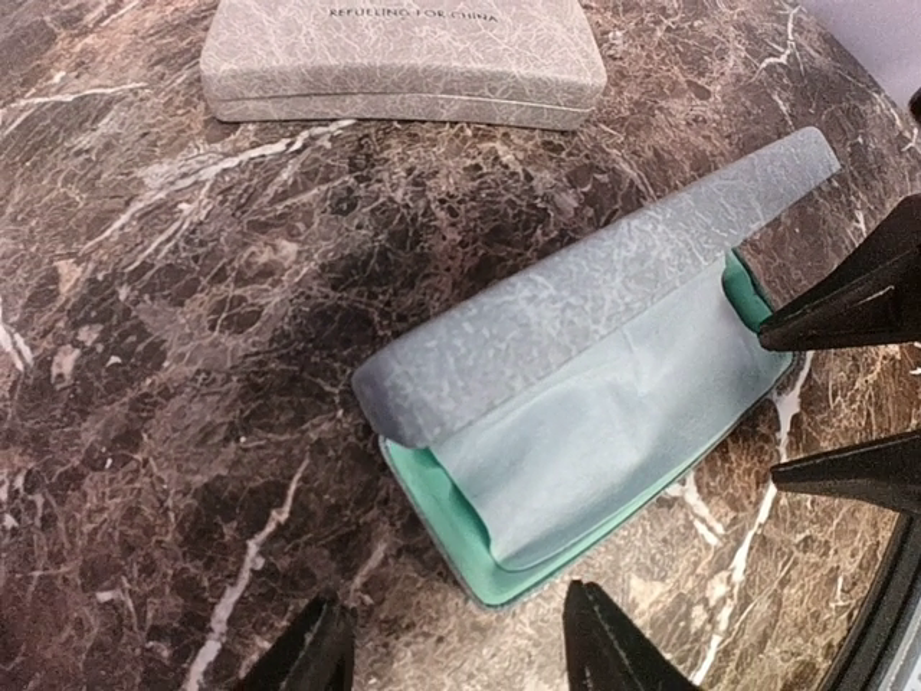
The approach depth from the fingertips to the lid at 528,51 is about 13.6 centimeters.
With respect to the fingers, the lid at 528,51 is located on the right.
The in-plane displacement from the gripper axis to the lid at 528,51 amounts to 2.8 centimeters right and 12.4 centimeters up.
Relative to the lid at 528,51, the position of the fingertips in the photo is lower.
